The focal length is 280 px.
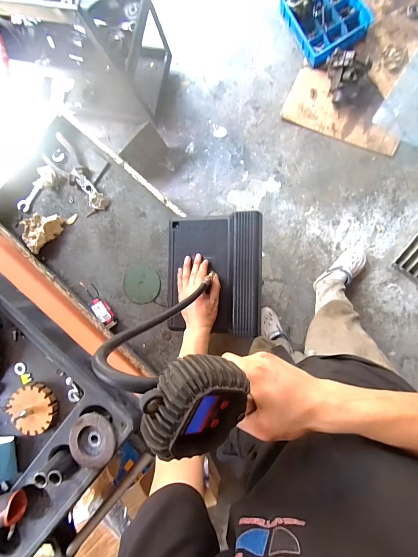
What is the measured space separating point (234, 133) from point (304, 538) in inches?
52.31

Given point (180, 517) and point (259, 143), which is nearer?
point (180, 517)

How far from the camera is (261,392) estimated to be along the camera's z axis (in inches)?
11.10

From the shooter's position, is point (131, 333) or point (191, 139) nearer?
point (131, 333)

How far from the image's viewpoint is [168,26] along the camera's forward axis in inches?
47.07

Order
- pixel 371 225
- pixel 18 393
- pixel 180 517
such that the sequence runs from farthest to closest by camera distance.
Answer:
pixel 371 225 → pixel 18 393 → pixel 180 517

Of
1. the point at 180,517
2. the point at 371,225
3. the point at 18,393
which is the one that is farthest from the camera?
the point at 371,225

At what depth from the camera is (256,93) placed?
1.22 m

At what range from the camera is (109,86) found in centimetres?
119.3

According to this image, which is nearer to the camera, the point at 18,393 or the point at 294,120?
the point at 18,393

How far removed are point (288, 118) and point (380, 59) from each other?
0.39 m

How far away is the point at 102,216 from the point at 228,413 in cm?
59.2

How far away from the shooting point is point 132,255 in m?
0.69

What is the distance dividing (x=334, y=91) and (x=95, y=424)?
1.37m

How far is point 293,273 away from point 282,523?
1094 millimetres

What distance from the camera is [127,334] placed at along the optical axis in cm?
31.6

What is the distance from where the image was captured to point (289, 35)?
1.17m

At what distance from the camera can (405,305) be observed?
1.17 metres

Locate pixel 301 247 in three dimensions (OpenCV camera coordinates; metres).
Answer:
(0.407, -0.138, 1.251)

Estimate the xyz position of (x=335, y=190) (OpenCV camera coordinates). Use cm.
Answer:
(54.4, -37.8, 122.6)

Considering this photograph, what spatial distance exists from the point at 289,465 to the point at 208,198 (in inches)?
44.38

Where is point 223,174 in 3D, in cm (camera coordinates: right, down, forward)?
(6.7, -46.5, 127.6)

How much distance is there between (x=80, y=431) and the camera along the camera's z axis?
1.655 feet
